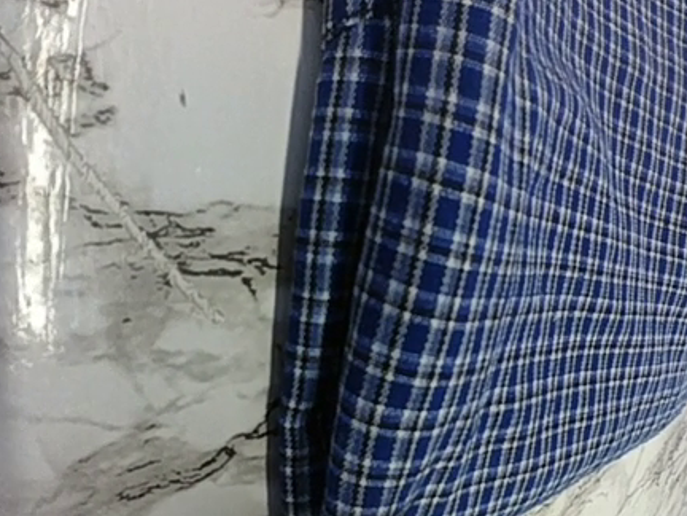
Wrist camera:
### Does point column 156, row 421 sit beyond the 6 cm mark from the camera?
Yes.

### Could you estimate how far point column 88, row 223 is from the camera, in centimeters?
Roughly 6.7 cm from the viewpoint.

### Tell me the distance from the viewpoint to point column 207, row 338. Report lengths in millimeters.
Its depth is about 81 mm.

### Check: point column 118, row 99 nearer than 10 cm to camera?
Yes.

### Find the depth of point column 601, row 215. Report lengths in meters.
Somewhere near 0.119 m.

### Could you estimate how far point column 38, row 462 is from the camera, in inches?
The camera is 2.5 in from point column 38, row 462.

